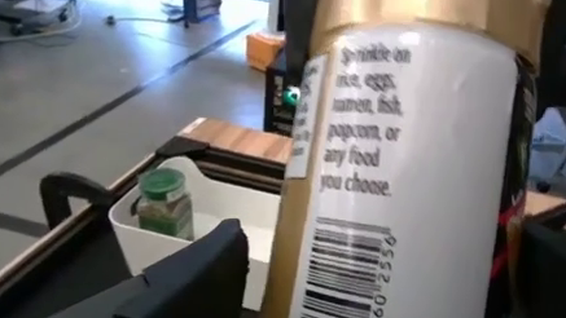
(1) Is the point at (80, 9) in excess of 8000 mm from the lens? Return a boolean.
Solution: False
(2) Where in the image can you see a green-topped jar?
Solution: (165, 201)
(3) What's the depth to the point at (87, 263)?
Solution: ~499 mm.
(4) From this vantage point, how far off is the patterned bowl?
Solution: I don't see a patterned bowl.
